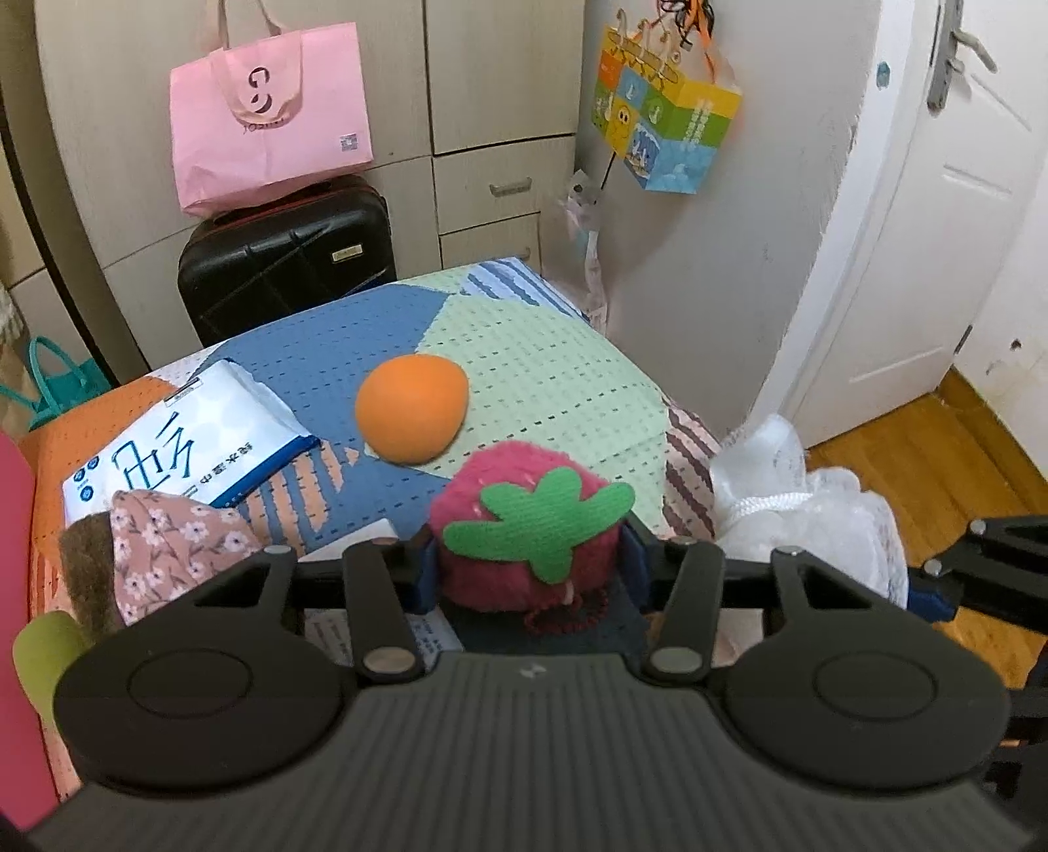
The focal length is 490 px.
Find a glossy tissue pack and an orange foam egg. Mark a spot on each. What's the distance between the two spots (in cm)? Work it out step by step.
Glossy tissue pack: pixel (183, 446), depth ≈ 17.0 cm
Orange foam egg: pixel (412, 407), depth ≈ 17.4 cm
Gap in the image plane ≈ 10.7 cm
Depth gap = 17.4 - 17.0 = 0.4 cm
Straight-line distance = √(gap in the image plane² + depth gap²) = √(10.7² + 0.4²) = 10.7 cm
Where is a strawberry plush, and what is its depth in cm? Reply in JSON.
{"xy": [524, 524], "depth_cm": 12.3}
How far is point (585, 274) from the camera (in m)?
1.061
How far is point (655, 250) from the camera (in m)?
0.905
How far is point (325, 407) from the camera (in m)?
0.209
